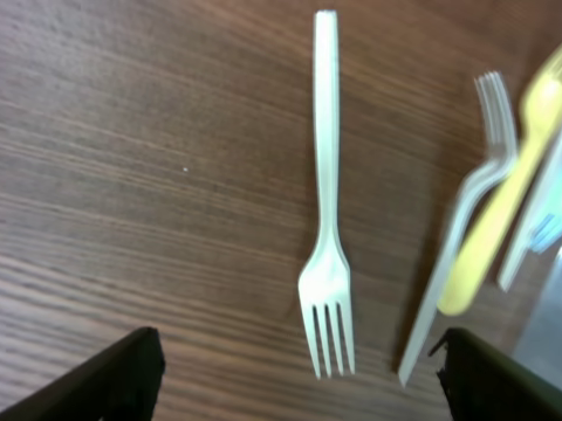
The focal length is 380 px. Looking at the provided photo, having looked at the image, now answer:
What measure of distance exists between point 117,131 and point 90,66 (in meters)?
0.027

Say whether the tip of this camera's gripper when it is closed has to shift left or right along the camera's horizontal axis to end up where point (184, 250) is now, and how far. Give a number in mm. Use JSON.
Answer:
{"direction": "left", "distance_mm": 49}

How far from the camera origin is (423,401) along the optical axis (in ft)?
0.712

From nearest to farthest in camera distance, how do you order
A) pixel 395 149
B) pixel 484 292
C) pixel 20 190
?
pixel 20 190
pixel 395 149
pixel 484 292

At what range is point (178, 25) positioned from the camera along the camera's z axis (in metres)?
0.160

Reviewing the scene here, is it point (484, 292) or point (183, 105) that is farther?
point (484, 292)

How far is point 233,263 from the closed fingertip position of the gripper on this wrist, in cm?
9.2

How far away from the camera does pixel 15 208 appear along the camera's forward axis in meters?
0.163

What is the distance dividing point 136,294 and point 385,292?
0.124 metres

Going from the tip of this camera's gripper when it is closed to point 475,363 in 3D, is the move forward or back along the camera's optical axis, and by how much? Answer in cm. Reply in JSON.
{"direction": "back", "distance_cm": 1.9}

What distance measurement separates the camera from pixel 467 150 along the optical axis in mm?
192

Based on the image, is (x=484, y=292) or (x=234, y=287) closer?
(x=234, y=287)

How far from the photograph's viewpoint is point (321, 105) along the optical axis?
17.4cm

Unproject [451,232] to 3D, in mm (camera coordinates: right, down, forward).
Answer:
(89, 11, 193)

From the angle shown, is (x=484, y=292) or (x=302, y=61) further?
(x=484, y=292)

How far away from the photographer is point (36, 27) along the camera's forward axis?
0.500 ft

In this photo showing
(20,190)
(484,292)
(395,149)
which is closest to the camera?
(20,190)

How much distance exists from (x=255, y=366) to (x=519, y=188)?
0.166 m

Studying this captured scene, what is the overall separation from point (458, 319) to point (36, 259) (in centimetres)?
21.4

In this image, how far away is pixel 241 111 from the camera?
170 mm

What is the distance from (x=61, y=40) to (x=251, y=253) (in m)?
0.117

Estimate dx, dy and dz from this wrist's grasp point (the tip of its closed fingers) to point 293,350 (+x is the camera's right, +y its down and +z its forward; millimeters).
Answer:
(1, 39, 102)

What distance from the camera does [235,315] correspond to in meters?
0.188

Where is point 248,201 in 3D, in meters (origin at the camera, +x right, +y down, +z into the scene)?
(-0.015, -0.004, 0.178)

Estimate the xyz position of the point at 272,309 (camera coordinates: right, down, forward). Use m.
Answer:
(-0.004, 0.049, 0.190)

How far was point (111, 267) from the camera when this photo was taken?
0.174m

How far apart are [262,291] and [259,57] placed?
109 mm
